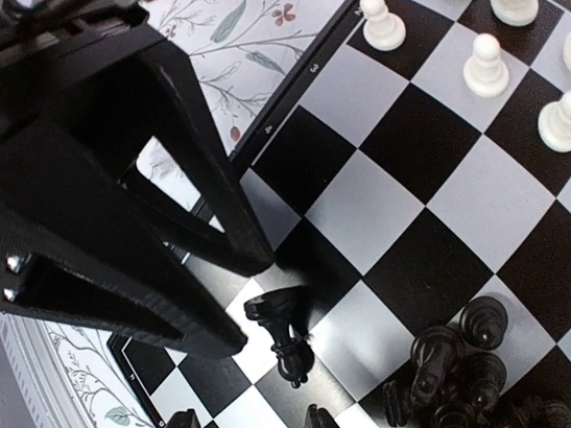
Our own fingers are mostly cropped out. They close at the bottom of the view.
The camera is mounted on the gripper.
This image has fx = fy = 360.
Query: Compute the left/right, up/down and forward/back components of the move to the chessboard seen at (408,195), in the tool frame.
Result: 5.2 cm right; 5.5 cm up; 4.2 cm forward
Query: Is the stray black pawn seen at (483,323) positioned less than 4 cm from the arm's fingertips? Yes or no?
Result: no
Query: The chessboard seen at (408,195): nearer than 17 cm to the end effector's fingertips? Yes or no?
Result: yes
